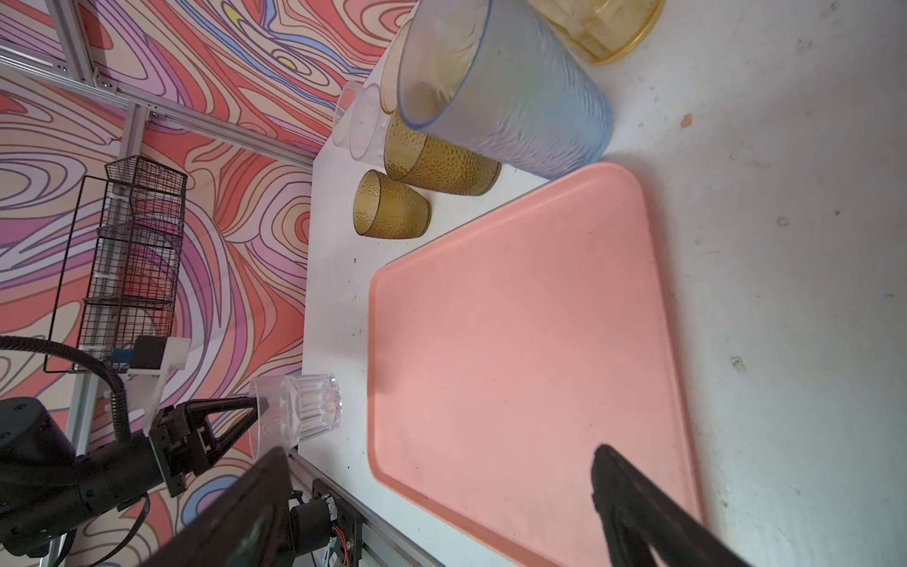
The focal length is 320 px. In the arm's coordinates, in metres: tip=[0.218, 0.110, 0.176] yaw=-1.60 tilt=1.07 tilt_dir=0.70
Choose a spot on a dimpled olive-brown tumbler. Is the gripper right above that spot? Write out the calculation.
Dimpled olive-brown tumbler: pixel (392, 213)
Where the gripper would land: (646, 417)
Error right in the picture ≈ -0.214 m
Error up in the picture ≈ 0.187 m
Picture right, in the arm's axes = (cos(yaw), sin(yaw)) = (cos(-1.60), sin(-1.60)) = (-0.029, -1.000)
Picture up, in the arm's axes = (-sin(yaw), cos(yaw)) = (1.000, -0.029)
Move = error right × picture right + error up × picture up = -0.214 × (-0.029, -1.000) + 0.187 × (1.000, -0.029) = (0.193, 0.209) m
Goal = tip + move = (0.218, 0.110) + (0.193, 0.209) = (0.411, 0.319) m
Distance to move = √(0.193² + 0.209²) = 0.284 m
Lined up (within 0.02 m)? 0.284 ≥ 0.02, so no
